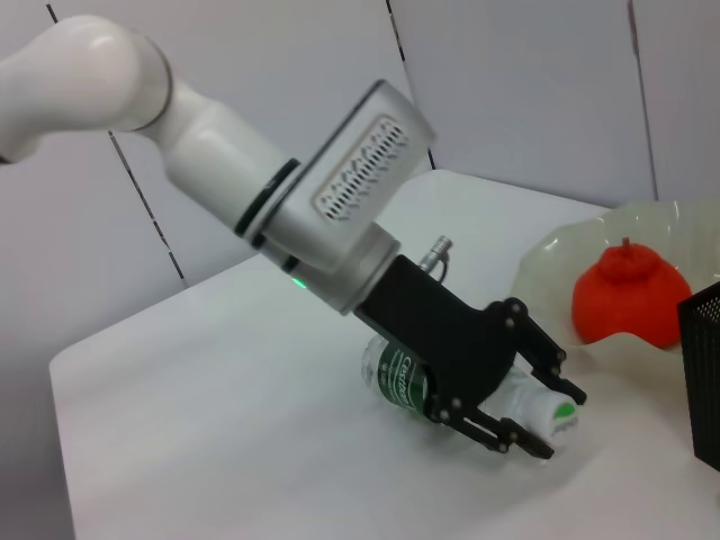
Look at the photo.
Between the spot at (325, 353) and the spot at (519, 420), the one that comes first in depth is the spot at (519, 420).
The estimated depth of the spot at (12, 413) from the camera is 34.2 inches.
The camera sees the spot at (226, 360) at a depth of 27.9 inches.
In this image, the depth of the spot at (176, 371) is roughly 28.3 inches.
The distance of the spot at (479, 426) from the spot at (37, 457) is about 27.9 inches.
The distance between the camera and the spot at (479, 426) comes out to 16.4 inches.
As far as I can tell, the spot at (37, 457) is 35.4 inches from the camera.
